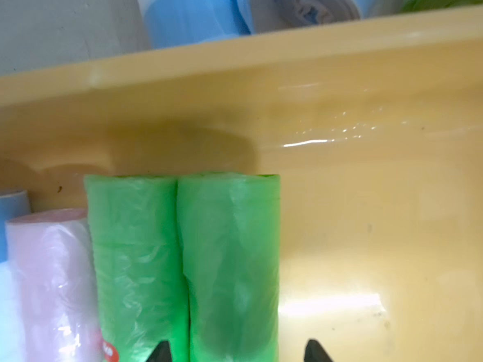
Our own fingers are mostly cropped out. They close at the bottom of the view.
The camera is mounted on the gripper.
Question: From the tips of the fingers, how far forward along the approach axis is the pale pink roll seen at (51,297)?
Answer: Around 2.6 cm

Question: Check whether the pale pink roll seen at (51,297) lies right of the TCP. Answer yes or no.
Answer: No

